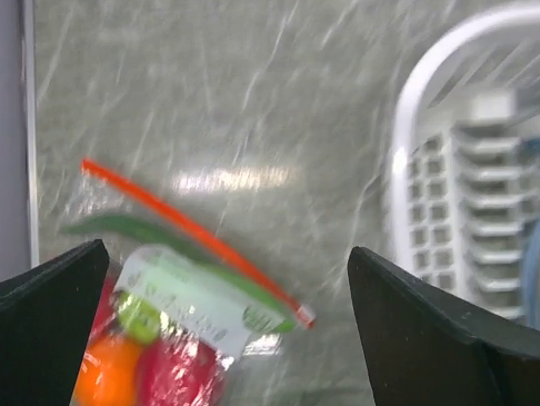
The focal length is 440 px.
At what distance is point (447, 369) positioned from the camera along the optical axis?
81 mm

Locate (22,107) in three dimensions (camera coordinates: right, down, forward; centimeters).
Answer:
(-27.8, -10.7, 46.9)

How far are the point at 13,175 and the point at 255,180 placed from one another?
267 mm

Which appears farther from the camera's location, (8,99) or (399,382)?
(8,99)

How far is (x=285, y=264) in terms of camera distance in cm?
43.4

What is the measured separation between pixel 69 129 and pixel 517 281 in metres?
0.453

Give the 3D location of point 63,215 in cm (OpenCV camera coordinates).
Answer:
(-21.8, 1.3, 44.6)

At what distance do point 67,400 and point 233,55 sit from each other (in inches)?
15.50

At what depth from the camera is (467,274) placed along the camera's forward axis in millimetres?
413

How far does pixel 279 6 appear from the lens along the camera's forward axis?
1.482 feet

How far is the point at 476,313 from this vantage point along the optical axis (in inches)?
3.66

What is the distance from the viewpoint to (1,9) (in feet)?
1.518

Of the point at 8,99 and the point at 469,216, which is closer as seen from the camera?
the point at 469,216

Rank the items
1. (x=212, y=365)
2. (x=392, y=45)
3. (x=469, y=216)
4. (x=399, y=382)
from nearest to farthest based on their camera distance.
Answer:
(x=399, y=382), (x=212, y=365), (x=469, y=216), (x=392, y=45)

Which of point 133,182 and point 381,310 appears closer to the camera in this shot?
point 381,310

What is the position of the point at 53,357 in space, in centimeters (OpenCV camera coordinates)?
(-5.6, 4.0, 10.8)

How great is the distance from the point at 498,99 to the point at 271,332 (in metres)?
0.275

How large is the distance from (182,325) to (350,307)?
0.174 m

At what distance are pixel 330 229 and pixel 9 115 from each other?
14.49 inches

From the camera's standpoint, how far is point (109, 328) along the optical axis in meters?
0.380

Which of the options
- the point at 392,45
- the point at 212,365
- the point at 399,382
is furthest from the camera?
the point at 392,45

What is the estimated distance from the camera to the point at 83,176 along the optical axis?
44.8 cm

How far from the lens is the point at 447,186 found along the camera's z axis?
424 millimetres
